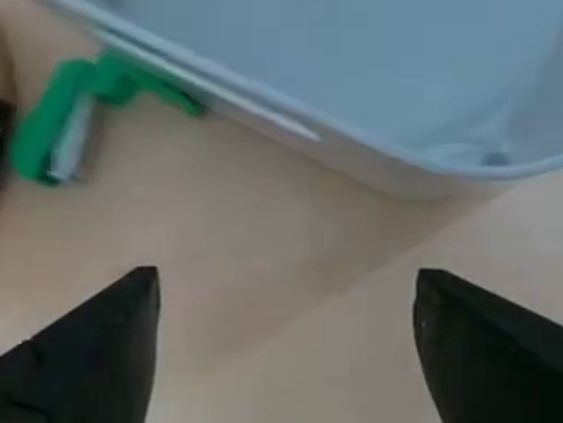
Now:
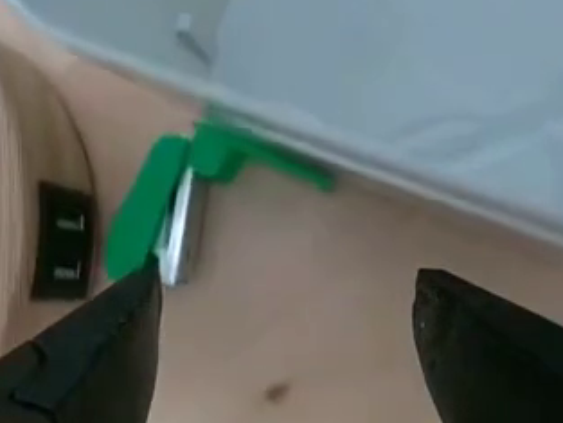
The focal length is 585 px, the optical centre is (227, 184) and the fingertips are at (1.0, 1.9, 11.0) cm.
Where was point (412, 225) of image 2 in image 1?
[266, 152]
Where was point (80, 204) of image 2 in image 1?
out of view
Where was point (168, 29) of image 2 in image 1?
out of view
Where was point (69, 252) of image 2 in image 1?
out of view
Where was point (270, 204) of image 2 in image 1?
[154, 124]
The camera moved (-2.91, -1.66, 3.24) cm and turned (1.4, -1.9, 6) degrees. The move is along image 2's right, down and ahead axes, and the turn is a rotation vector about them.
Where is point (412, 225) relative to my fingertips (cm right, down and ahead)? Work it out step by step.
Same point in image 1: (266, 152)
Lens distortion: small
Corrected for the turn = (266, 152) rotated by (-1.4, 1.9, -6) degrees = (283, 161)
Parallax in x = 283 - 412 = -129 px
Pixels from centre = 283 - 227 = 56 px
Depth = (focal length * move right - pixels from centre * move ahead) / parallax = (585 * (-2.91) - 56 * 3.24) / (-129) = (-1702.35 - 181.44) / (-129) = -1883.79 / (-129) = 14.6 cm
Right of the camera = (x - centre x) * depth / focal length = (412 - 227) * 14.6 / 585 = 4.6 cm
Down from the camera = (y - centre y) * depth / focal length = (225 - 184) * 14.6 / 585 = 1.0 cm
From the fingertips = (right, down, depth) - fingertips = (4.6, 1.0, 14.6) - (1.0, 1.9, 11.0) = (3.6, -0.9, 3.6) cm
Is that point where the fingertips would close? no
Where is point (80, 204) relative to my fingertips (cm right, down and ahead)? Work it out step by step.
Same point in image 1: out of view, so can't triangulate
Depth ~ 15.5 cm
Right of the camera = (x - centre x) * depth / focal length = (80 - 227) * 15.5 / 585 = -3.9 cm
Down from the camera = (y - centre y) * depth / focal length = (204 - 184) * 15.5 / 585 = 0.5 cm
From the fingertips = (right, down, depth) - fingertips = (-3.9, 0.5, 15.5) - (1.0, 1.9, 11.0) = (-4.9, -1.4, 4.5) cm
Is that point where the fingertips would close? no
